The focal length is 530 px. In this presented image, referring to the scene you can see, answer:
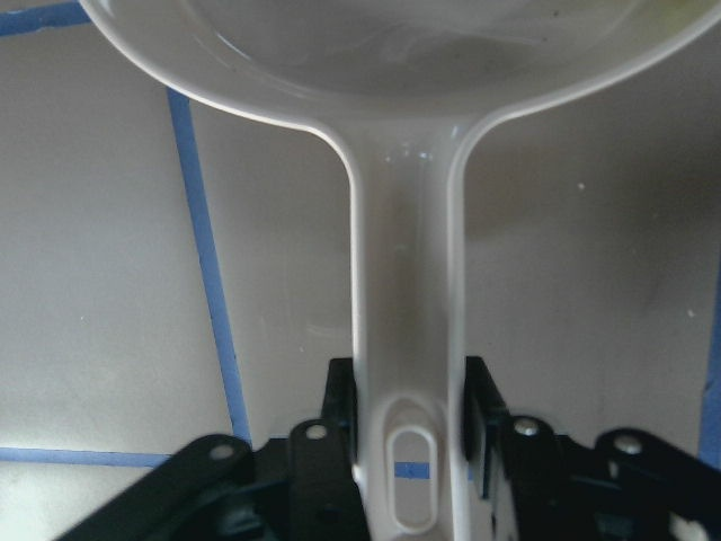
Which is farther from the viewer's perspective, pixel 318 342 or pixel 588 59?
pixel 318 342

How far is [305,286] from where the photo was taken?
25.9 cm

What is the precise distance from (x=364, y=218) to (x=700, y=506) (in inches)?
4.01

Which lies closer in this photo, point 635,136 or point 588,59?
point 588,59

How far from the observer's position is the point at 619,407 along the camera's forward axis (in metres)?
0.25

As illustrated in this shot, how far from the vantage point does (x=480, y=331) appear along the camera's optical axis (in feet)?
0.83

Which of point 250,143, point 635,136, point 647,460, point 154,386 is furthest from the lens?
point 154,386

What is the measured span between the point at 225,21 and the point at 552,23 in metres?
0.12

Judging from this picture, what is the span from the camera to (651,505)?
0.10 metres

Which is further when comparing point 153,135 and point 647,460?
point 153,135

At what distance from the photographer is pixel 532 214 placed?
0.23 meters

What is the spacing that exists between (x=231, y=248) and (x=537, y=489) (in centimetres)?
20.1

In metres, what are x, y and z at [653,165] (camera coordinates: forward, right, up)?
(0.220, 0.119, 0.043)

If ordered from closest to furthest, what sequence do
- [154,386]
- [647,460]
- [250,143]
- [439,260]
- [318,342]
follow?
[647,460] < [439,260] < [250,143] < [318,342] < [154,386]

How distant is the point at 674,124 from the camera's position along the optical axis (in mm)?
214

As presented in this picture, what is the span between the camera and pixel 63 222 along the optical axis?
0.884 ft

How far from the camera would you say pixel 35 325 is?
0.29 m

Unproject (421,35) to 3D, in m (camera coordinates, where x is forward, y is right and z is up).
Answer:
(0.192, 0.019, 0.085)

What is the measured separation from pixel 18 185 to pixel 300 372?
0.565ft

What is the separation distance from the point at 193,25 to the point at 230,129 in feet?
0.19

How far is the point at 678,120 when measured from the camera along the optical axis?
8.41 inches

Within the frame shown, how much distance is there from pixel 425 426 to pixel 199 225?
160 millimetres

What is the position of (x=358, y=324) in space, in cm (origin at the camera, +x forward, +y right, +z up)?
(15.3, -0.3, -1.6)
